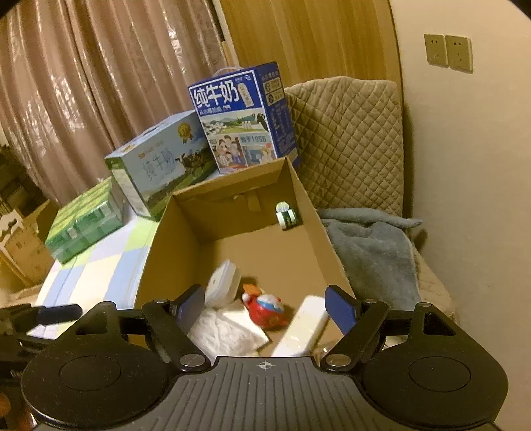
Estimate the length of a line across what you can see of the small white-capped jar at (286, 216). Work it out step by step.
True size ≈ 5.2 cm
Endpoints: (281, 201), (291, 228)
Size in the image = √((291 - 281)² + (228 - 201)²) = 29 px
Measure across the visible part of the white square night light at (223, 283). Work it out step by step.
True size ≈ 7.4 cm
Endpoints: (214, 309), (231, 261)
Size in the image = √((231 - 214)² + (309 - 261)²) = 51 px
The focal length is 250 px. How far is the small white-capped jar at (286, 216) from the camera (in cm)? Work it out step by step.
Depth = focal length · true size / size in the image = 250 · 5.2 / 29 = 44.8 cm
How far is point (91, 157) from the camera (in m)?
1.384
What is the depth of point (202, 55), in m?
1.168
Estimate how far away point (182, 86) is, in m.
1.216
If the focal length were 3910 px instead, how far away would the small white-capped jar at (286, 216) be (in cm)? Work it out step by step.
Depth = focal length · true size / size in the image = 3910 · 5.2 / 29 = 701.1 cm
